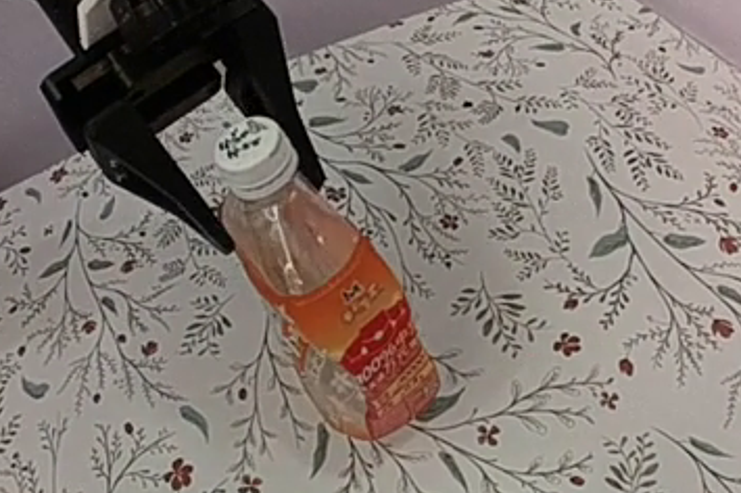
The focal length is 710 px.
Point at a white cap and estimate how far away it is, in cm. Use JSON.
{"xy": [255, 153], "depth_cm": 26.3}
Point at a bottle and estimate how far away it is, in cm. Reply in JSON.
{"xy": [366, 366], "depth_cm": 32.6}
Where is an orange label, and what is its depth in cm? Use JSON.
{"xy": [357, 320], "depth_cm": 30.4}
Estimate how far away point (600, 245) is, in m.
0.480
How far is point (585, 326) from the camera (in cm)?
44.2
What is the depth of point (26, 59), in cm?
54.5
